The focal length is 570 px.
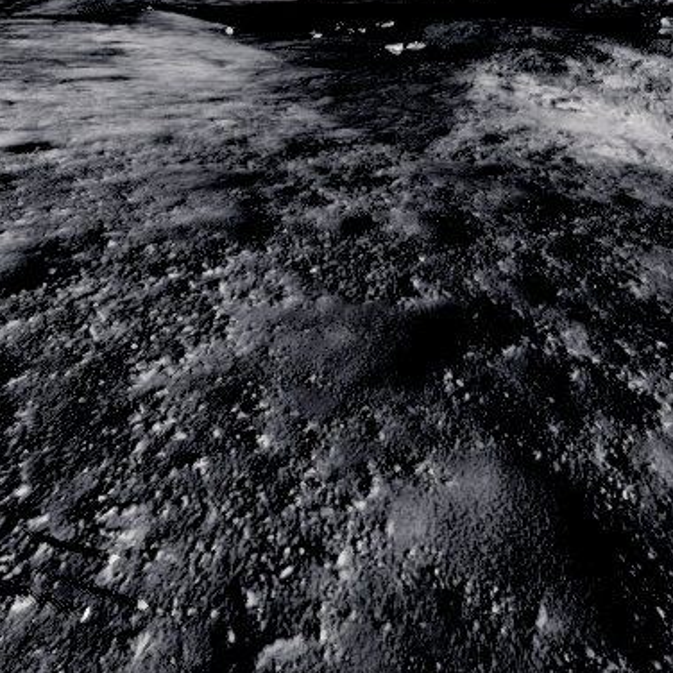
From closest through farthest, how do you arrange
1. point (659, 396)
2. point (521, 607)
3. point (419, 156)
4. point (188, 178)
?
point (521, 607), point (659, 396), point (188, 178), point (419, 156)

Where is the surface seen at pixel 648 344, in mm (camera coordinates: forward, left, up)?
(4311, -2176, -22)

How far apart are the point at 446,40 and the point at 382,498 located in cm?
2724

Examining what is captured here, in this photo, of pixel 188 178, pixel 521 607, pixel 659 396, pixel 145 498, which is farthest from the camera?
pixel 188 178

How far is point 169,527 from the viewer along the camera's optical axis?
8.10ft

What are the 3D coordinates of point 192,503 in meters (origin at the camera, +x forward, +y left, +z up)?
(2.59, 0.65, -0.72)

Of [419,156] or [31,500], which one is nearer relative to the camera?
[31,500]

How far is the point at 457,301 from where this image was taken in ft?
15.3

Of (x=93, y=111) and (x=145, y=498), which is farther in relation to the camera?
(x=93, y=111)

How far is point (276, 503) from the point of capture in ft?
8.69

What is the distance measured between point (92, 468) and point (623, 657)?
7.29 feet

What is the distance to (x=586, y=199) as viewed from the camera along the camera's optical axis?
25.6ft

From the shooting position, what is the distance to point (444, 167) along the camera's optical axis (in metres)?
8.89

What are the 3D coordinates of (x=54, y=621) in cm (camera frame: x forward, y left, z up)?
(207, 100, -99)

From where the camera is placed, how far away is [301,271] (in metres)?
4.88

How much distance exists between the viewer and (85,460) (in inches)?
107

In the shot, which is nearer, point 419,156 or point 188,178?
point 188,178

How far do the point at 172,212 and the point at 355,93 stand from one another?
10.3 meters

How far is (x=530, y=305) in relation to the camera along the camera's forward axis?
186 inches

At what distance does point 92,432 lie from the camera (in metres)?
2.88

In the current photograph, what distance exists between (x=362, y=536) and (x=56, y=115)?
9.22 metres

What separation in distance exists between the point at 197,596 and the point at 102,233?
3850 mm

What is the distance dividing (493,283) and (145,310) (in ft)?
9.49
